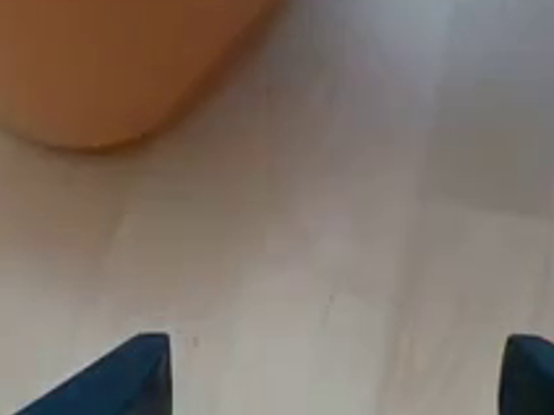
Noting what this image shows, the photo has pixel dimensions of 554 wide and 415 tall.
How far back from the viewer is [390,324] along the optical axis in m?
0.270

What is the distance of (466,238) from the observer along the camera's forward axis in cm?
28.4

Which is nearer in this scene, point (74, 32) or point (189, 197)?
point (74, 32)

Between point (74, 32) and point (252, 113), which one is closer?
point (74, 32)

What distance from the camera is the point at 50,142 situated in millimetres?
283

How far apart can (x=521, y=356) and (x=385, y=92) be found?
21.7 centimetres

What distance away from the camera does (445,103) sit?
30.8cm

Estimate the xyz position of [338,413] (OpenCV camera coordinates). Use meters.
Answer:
(0.018, 0.063, 0.257)

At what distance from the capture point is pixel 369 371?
263 millimetres

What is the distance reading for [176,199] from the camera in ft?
0.943

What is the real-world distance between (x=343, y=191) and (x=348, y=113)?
1.24 inches

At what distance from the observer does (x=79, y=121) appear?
264mm

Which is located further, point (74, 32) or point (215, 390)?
point (215, 390)

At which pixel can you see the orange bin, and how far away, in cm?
[95, 40], 22.6 cm

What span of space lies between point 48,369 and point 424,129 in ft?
0.499

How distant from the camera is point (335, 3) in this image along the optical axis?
0.327 metres

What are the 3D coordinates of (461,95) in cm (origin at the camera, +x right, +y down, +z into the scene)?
(6.6, -4.0, 30.9)

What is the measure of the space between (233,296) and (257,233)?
24 mm
